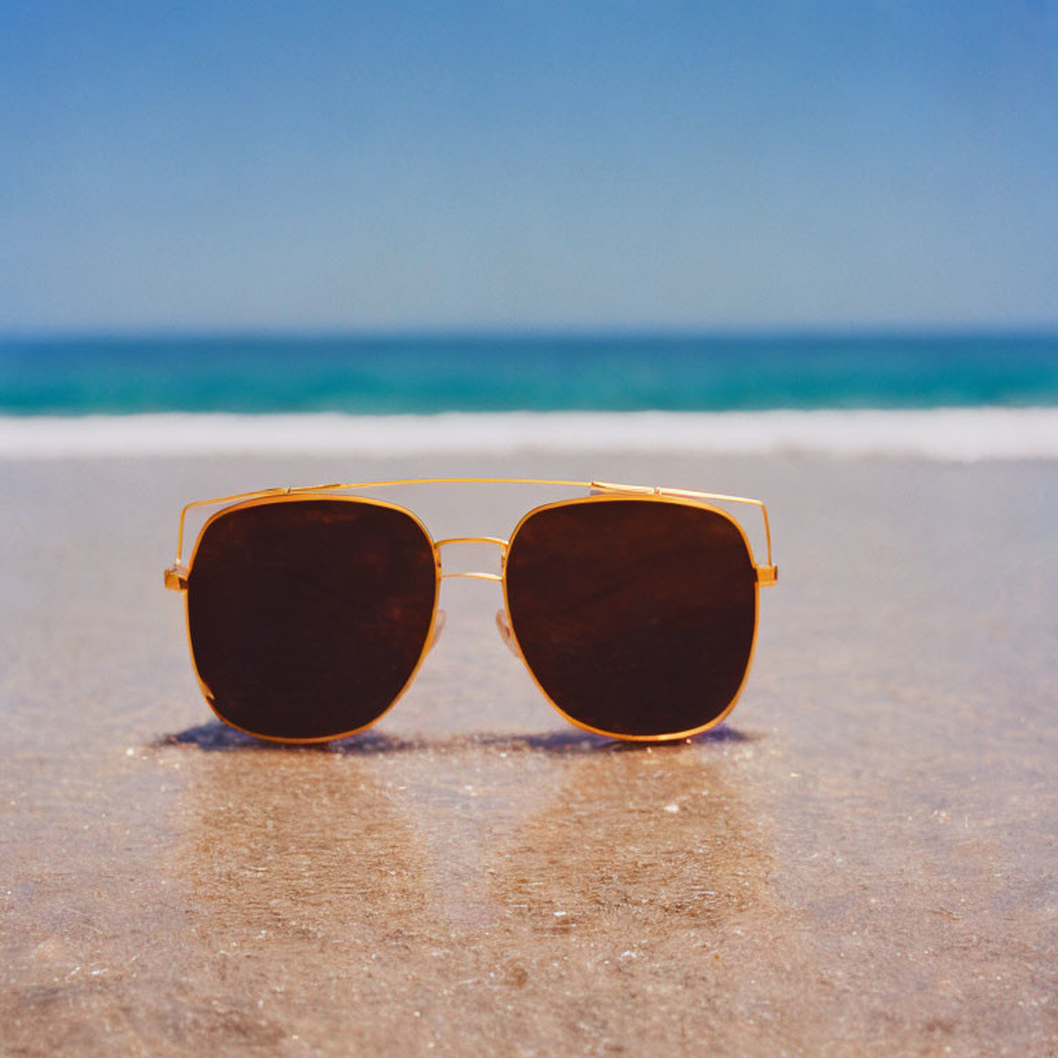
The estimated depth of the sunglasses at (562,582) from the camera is 386 mm.
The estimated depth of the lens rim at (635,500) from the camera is 384 mm.
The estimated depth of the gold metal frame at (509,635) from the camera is 393 mm.
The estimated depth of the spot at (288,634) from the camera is 383 mm.
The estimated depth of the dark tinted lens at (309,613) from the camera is 384 mm.
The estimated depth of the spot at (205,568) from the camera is 385 mm.
